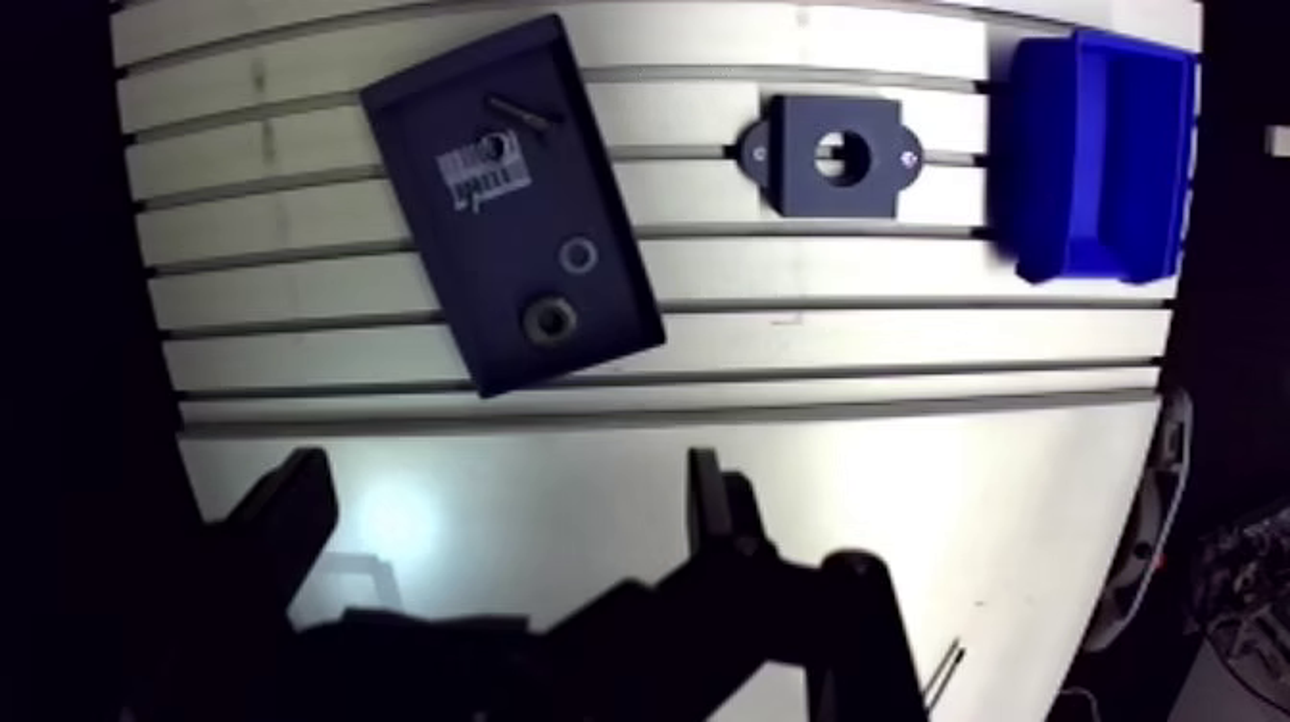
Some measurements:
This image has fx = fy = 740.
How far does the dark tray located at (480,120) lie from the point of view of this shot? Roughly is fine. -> 42 centimeters
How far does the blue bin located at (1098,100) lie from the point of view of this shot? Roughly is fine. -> 42 centimeters
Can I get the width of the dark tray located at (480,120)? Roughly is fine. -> 13 centimeters
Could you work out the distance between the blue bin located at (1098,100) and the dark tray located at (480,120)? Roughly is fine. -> 42 centimeters
